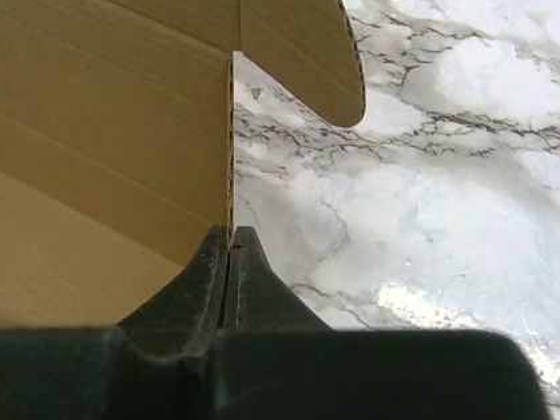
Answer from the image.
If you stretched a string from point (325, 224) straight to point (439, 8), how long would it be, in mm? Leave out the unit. 131
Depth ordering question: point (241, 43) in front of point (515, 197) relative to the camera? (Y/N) Y.
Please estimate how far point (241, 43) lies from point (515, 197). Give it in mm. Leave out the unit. 181
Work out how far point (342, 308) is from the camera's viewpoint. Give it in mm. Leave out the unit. 245
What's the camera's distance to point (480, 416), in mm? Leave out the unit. 32
